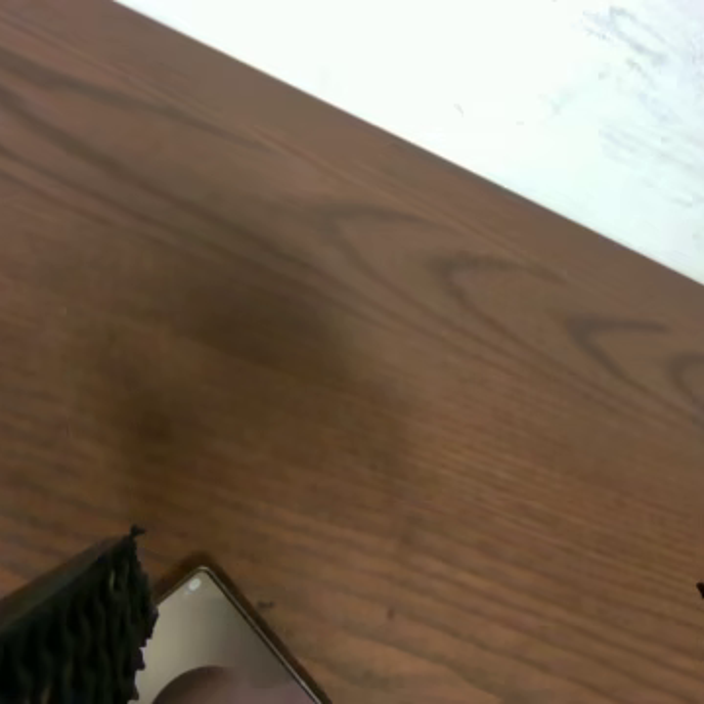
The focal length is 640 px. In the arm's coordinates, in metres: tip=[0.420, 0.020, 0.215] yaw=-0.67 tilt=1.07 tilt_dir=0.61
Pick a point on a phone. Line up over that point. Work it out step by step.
Phone: at (218, 661)
Going straight down, the gripper lands at: (201, 673)
Gap right in the picture ≈ 0.006 m
Gap up in the picture ≈ 0.005 m
Picture right, in the arm's axes = (cos(yaw), sin(yaw)) = (cos(-0.67), sin(-0.67)) = (0.784, -0.621)
Picture up, in the arm's axes = (-sin(yaw), cos(yaw)) = (0.621, 0.784)
Move = gap right × picture right + gap up × picture up = 0.006 × (0.784, -0.621) + 0.005 × (0.621, 0.784) = (0.008, 0.000) m
New position = tip + move = (0.420, 0.020) + (0.008, 0.000) = (0.428, 0.020) m
Length of the move = √(0.008² + 0.000²) = 0.008 m
Already lined up (within 0.02 m)? 0.008 < 0.02, so yes
